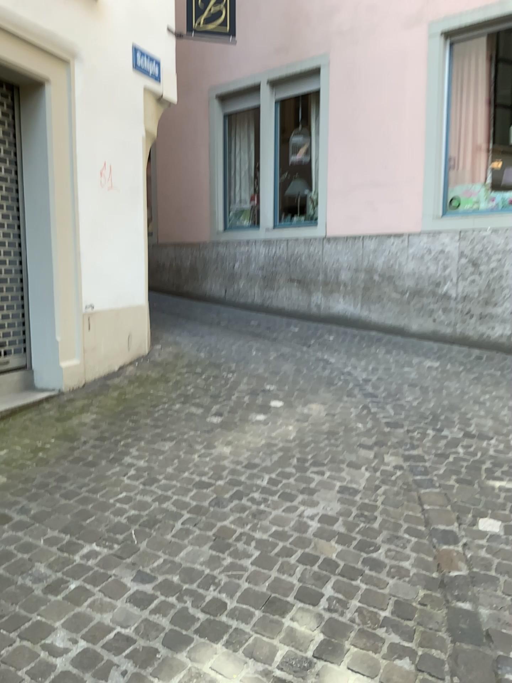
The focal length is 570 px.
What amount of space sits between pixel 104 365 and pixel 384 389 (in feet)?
7.69

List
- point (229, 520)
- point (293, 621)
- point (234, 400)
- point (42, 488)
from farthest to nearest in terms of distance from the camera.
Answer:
1. point (234, 400)
2. point (42, 488)
3. point (229, 520)
4. point (293, 621)

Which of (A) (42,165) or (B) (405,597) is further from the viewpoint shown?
(A) (42,165)

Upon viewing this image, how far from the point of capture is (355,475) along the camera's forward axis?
9.80 ft

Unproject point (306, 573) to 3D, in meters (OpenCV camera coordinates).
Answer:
(0.19, 0.89, 2.16)

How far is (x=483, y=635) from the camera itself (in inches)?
73.4

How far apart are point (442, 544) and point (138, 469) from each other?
1.56 metres

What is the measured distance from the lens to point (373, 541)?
237 cm

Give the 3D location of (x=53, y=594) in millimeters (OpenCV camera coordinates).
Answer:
(-732, 918, 2045)

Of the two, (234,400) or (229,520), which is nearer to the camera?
(229,520)

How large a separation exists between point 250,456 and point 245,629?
53.7 inches

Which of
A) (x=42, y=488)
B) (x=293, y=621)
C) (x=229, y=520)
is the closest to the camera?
(x=293, y=621)

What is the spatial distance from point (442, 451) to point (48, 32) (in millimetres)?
3819

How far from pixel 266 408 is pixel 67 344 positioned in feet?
5.55

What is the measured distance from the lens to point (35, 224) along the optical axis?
171 inches

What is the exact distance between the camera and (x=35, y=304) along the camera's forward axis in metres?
4.41

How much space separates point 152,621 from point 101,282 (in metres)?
3.52

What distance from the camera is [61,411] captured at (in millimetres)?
3951

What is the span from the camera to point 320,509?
2627mm

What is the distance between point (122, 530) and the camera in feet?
8.02

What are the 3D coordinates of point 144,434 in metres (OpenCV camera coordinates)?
(-0.70, 0.59, 3.51)

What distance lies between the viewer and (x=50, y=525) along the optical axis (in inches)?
98.0
